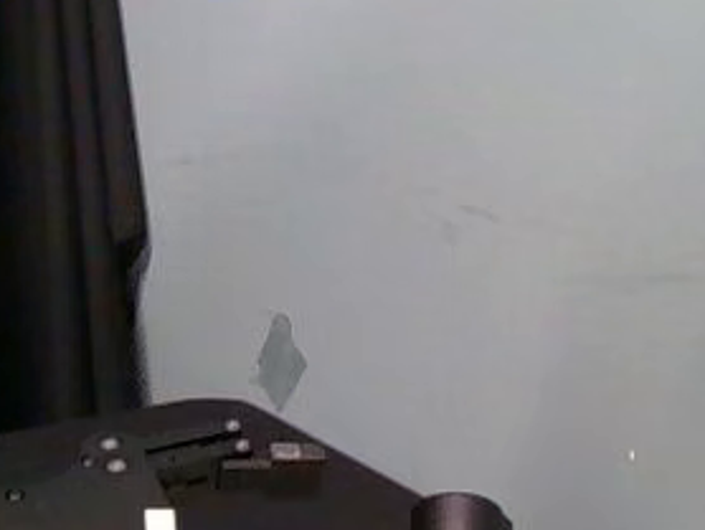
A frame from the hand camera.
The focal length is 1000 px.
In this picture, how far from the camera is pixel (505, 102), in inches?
21.4

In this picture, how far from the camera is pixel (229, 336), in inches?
32.6

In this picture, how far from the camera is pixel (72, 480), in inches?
11.5

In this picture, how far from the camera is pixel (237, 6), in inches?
29.6

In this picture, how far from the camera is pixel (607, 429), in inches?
19.9

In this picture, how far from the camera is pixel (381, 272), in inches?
25.5

